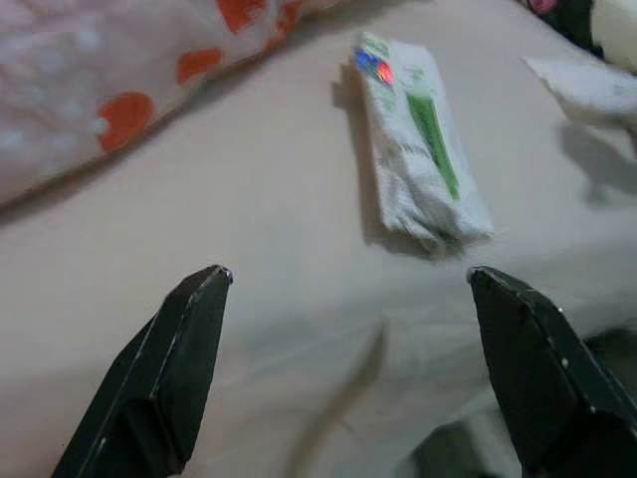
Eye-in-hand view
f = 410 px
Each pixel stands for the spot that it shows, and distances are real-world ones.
distance from the spot at (430, 85) to the spot at (192, 119): 14.4 cm
the spot at (398, 60) depth: 24.9 cm
the spot at (192, 119) distance from lens: 20.1 cm
